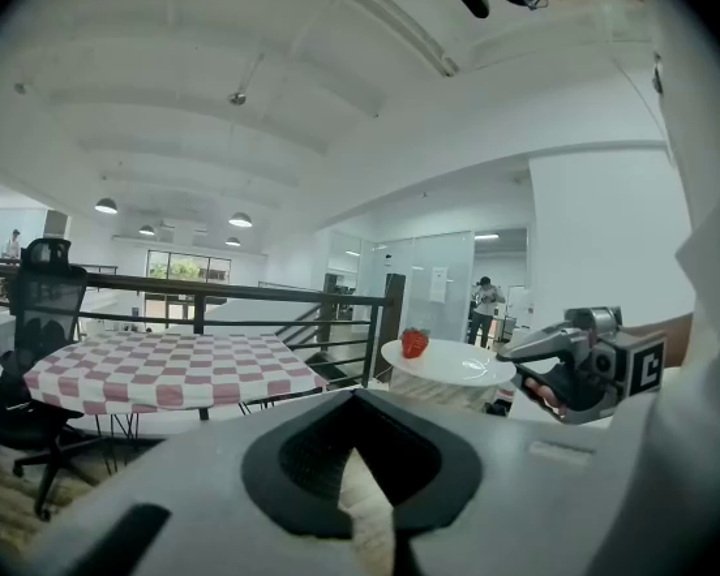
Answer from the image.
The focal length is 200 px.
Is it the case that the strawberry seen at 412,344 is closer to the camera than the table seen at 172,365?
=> yep
